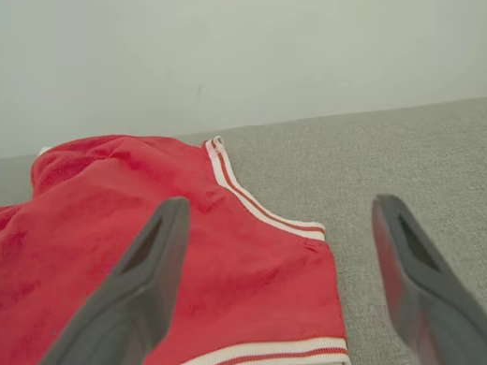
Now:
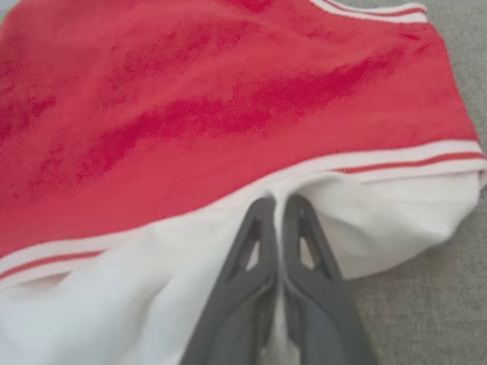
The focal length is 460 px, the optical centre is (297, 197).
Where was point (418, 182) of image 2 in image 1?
out of view
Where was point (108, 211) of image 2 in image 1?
out of view
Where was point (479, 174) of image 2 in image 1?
out of view
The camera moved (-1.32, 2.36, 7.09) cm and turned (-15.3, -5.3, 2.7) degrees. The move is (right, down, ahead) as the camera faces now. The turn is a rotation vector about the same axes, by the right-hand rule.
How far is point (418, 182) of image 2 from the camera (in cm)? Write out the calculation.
In image 1: out of view, so can't triangulate
Depth ≈ 13.8 cm
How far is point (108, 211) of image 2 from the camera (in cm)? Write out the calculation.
In image 1: out of view, so can't triangulate
Depth ≈ 16.4 cm
